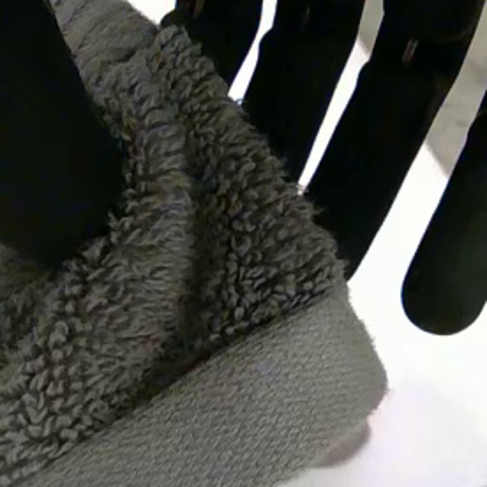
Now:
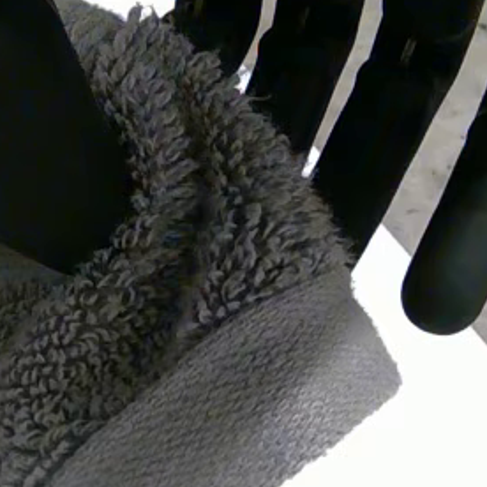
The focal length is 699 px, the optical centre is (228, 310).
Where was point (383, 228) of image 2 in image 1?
hidden
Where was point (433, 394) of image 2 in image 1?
[387, 300]
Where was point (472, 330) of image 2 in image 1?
hidden
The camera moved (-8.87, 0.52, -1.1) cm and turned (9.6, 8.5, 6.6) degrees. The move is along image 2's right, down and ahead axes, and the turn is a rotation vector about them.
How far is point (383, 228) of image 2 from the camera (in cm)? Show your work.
Match in image 1: hidden, so can't triangulate
Estimated depth: about 61.7 cm
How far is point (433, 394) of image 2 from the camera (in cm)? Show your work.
Match in image 1: (387, 300)
Lens distortion: small
With the camera's turn undone = (387, 300) rotated by (-9.6, -8.5, -6.6) degrees = (286, 405)
Parallax in x = 286 - 433 = -147 px
Pixels from centre = 286 - 228 = 58 px
Depth = (focal length * move right - pixels from centre * move ahead) / parallax = (699 * (-8.87) - 58 * (-1.1)) / (-147) = (-6200.13 - (-63.8)) / (-147) = -6136.33 / (-147) = 41.7 cm
